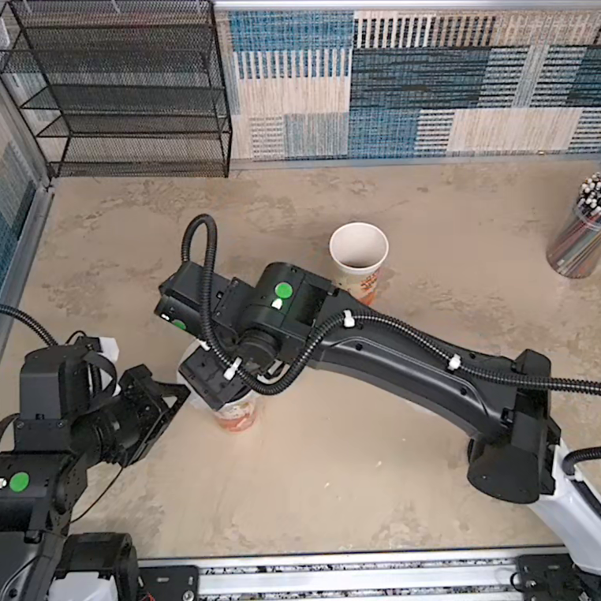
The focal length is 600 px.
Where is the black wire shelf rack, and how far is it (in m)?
(106, 87), 1.125 m
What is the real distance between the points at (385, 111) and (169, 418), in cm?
75.0
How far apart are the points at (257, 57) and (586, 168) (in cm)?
71.1
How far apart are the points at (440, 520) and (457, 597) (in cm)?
8.9
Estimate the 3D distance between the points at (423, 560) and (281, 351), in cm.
46.9
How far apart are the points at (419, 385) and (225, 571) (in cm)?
47.6
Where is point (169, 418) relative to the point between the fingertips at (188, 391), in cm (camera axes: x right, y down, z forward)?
-0.4, 0.7, -7.9
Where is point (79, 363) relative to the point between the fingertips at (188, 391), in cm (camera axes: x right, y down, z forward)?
-7.0, -7.5, -17.0
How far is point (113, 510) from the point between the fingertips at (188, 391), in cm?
23.3
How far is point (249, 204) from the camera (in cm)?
117.2
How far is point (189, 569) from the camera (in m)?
0.77
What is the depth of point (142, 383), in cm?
65.0
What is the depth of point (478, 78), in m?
1.13
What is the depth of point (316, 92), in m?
1.15
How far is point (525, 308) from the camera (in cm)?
101.5
